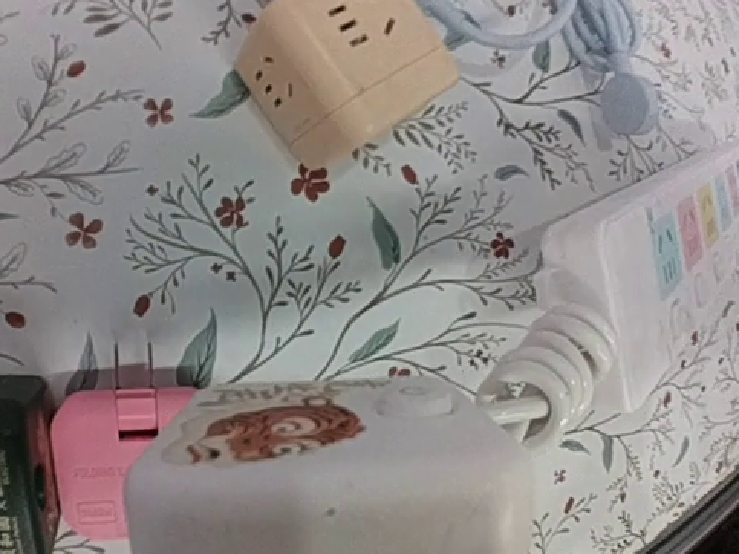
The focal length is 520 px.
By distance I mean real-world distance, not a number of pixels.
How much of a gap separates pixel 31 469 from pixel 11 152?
11.6 centimetres

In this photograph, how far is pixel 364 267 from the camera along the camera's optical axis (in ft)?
0.736

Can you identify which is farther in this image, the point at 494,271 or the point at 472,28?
the point at 494,271

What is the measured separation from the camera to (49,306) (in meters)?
0.166

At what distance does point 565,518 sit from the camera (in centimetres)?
28.5

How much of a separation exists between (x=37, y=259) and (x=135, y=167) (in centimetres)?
5.1

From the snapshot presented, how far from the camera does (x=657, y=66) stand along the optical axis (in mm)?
338

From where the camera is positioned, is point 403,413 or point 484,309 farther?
point 484,309

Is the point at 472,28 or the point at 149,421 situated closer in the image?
the point at 149,421

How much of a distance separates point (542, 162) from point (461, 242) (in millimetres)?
74

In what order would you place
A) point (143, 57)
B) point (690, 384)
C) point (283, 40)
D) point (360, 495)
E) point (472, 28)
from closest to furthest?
point (360, 495)
point (283, 40)
point (143, 57)
point (472, 28)
point (690, 384)

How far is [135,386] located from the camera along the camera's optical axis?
0.180 meters

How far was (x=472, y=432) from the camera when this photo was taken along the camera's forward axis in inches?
2.90

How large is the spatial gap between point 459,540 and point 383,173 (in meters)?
0.186

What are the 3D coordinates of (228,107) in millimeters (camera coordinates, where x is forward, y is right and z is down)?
(198, -56, -69)

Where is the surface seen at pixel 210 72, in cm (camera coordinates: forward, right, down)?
(19.4, -6.3, -8.4)

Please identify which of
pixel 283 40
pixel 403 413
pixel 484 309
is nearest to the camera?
pixel 403 413

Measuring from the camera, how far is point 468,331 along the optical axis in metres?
0.249

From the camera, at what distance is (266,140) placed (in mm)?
205

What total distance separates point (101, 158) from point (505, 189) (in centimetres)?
19.0

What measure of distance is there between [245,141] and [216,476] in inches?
6.49

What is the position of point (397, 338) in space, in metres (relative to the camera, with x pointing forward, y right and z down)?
(0.231, 0.012, 0.028)

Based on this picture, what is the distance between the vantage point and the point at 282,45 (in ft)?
0.515
